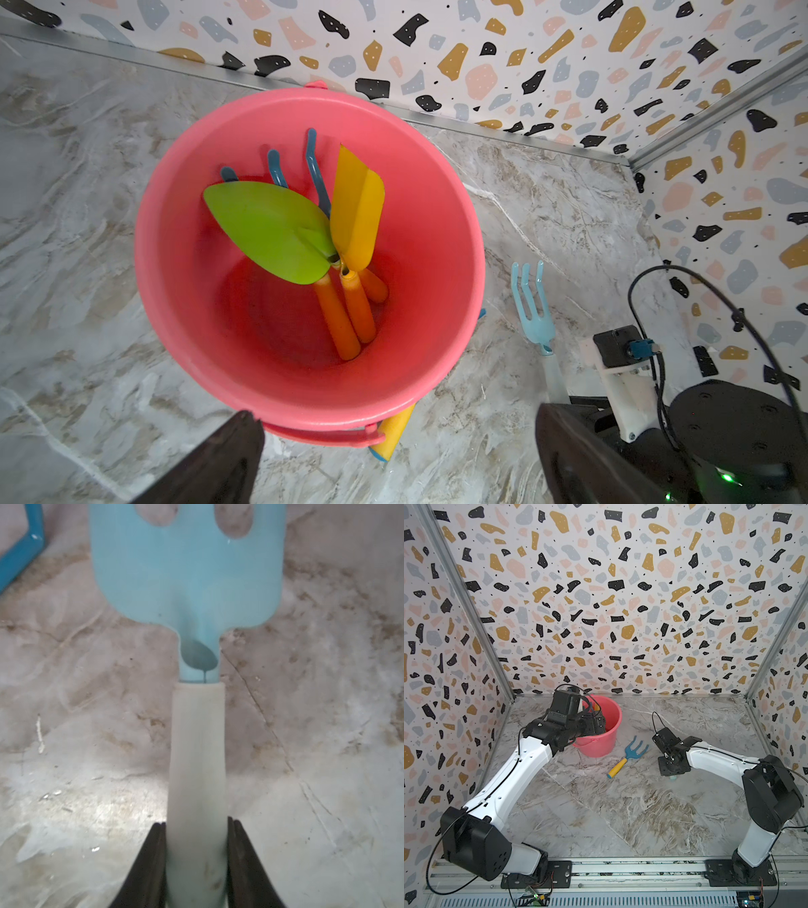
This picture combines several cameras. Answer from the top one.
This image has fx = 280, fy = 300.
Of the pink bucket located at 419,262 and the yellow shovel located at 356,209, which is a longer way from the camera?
Looks like the pink bucket.
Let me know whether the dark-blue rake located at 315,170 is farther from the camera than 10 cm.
yes
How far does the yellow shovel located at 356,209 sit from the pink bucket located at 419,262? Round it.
roughly 10 cm
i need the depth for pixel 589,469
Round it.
Maybe 7 cm.
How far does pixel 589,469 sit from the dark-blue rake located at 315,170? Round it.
Estimated: 24 cm.
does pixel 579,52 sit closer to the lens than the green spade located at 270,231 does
no
